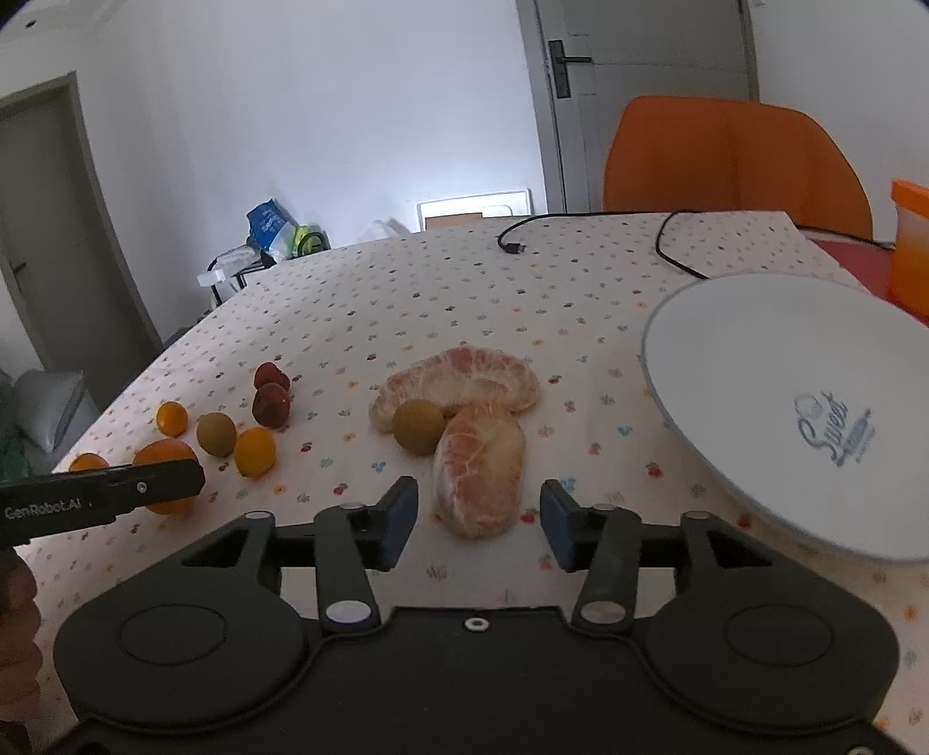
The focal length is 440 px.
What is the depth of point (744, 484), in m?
0.117
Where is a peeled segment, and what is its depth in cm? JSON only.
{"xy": [482, 446], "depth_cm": 17.4}
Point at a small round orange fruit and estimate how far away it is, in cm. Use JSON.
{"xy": [256, 452], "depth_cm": 20.4}
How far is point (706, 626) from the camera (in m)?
0.048
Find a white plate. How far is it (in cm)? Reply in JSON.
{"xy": [795, 384], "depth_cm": 18.6}
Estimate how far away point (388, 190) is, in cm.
165.7
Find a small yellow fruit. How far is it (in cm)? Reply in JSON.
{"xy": [417, 420], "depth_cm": 20.0}
